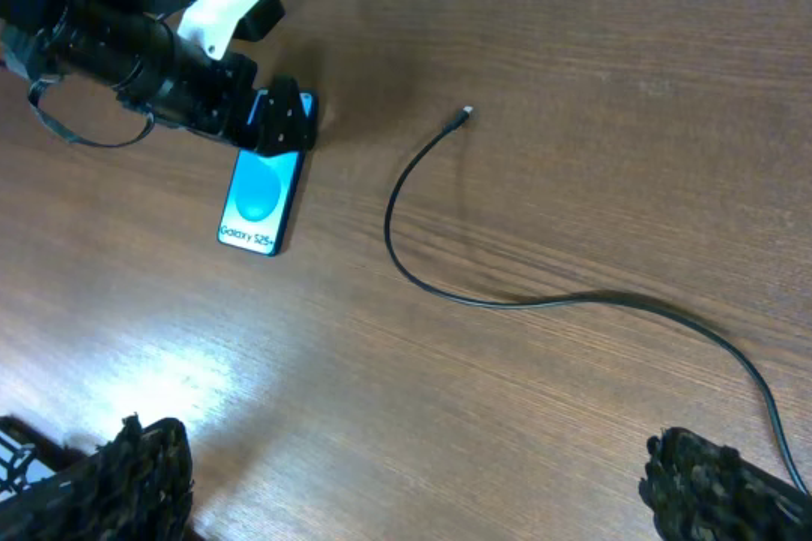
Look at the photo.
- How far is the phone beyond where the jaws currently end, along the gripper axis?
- 384 millimeters
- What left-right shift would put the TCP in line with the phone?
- 155 millimeters to the left
